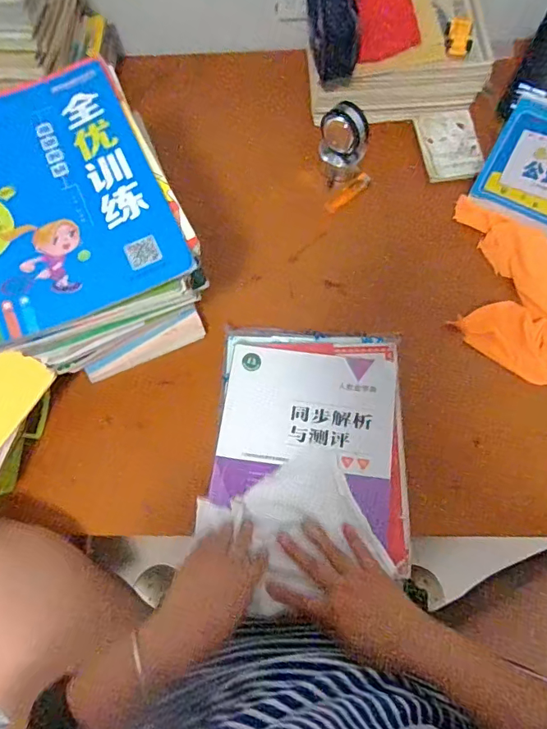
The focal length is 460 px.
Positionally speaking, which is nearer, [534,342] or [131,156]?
[131,156]

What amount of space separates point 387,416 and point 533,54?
0.62m

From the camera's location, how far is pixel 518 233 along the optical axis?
2.143 ft

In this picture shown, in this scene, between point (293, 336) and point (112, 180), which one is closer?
point (112, 180)

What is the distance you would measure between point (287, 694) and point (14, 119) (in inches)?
23.59

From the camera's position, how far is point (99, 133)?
0.47 metres

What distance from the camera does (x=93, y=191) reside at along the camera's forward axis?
1.478ft

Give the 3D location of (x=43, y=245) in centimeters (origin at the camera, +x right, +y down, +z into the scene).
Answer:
(-21.5, -11.1, 42.8)

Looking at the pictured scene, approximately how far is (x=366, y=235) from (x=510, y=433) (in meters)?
0.34

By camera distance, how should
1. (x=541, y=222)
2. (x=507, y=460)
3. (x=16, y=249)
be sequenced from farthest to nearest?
(x=541, y=222) → (x=507, y=460) → (x=16, y=249)

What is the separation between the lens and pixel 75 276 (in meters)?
0.42

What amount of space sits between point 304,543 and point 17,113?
0.56m

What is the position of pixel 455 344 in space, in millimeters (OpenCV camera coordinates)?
(248, -27, 625)

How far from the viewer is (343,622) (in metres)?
0.46

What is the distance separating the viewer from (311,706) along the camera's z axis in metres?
0.34

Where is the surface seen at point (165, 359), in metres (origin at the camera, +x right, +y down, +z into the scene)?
(-0.151, -0.006, 0.642)

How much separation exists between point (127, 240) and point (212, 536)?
0.33 meters

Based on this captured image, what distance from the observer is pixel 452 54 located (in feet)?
2.15

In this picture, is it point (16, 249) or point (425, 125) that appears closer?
point (16, 249)

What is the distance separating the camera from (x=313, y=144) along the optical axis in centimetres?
73.6

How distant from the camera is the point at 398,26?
0.63 metres

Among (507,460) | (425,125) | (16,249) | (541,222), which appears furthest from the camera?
(425,125)

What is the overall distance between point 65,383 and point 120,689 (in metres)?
0.40
